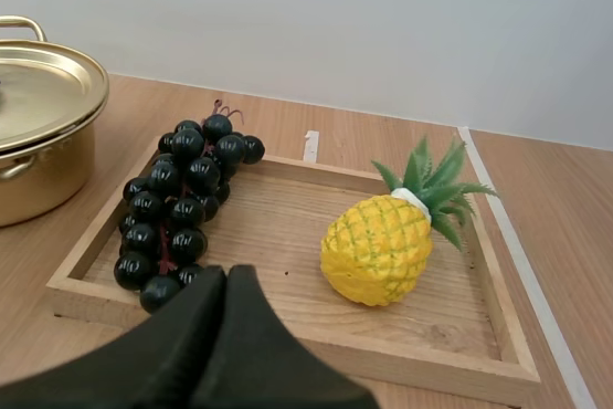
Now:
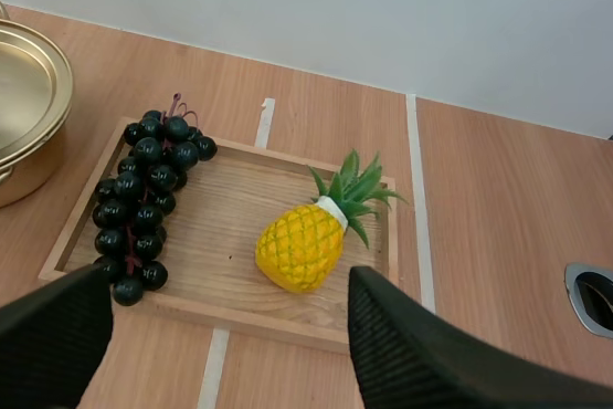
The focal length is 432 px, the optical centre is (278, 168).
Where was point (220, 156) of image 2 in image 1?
[264, 174]
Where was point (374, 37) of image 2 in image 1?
[418, 62]
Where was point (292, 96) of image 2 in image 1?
[336, 129]
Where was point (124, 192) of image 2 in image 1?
[159, 184]
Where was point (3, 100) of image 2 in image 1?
[31, 99]
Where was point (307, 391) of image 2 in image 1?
out of view
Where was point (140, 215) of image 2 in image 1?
[178, 209]
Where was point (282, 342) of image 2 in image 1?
[366, 377]
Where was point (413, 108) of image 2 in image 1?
[469, 139]
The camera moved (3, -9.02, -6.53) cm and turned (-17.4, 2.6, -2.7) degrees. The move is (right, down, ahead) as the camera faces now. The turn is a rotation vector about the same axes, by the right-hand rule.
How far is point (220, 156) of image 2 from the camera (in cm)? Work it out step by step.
Same point in image 1: (264, 174)
Lens distortion: small
With the camera's turn undone = (264, 174) rotated by (17.4, -2.6, 2.7) degrees = (246, 38)
Shift in y = 38 - 156 = -118 px
Pixels from centre = 38 - 168 = -130 px
Depth = (focal length * move down - pixels from centre * move ahead) / shift = (432 * (-9.02) - (-130) * (-6.53)) / (-118) = (-3896.64 - 848.9) / (-118) = -4745.54 / (-118) = 40.2 cm
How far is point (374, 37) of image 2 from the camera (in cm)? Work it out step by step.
Same point in image 1: (418, 62)
Lens distortion: small
With the camera's turn undone = (418, 62) rotated by (17.4, -2.6, 2.7) degrees = (422, -83)
Shift in y = -83 - 37 = -120 px
Pixels from centre = -83 - 168 = -251 px
Depth = (focal length * move down - pixels from centre * move ahead) / shift = (432 * (-9.02) - (-251) * (-6.53)) / (-120) = (-3896.64 - 1639.03) / (-120) = -5535.67 / (-120) = 46.1 cm
